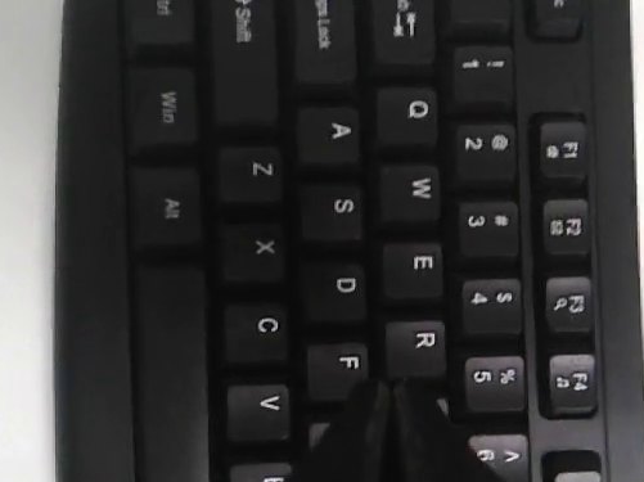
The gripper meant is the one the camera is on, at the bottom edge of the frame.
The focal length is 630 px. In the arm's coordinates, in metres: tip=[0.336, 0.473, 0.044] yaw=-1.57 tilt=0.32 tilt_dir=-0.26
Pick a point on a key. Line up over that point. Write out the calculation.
Key: at (244, 31)
Where the gripper would land: (376, 418)
Offset right in the image ≈ -0.031 m
Offset up in the image ≈ 0.089 m
Image right, in the arm's axes = (cos(yaw), sin(yaw)) = (cos(-1.57), sin(-1.57)) = (0.001, -1.000)
Image up, in the arm's axes = (-sin(yaw), cos(yaw)) = (1.000, 0.001)
Move = offset right × image right + offset up × image up = -0.031 × (0.001, -1.000) + 0.089 × (1.000, 0.001) = (0.089, 0.031) m
Goal = tip + move = (0.336, 0.473) + (0.089, 0.031) = (0.425, 0.504) m
Length of the move = √(0.089² + 0.031²) = 0.094 m
Lined up before the move (within 0.02 m)? 0.094 ≥ 0.02, so no
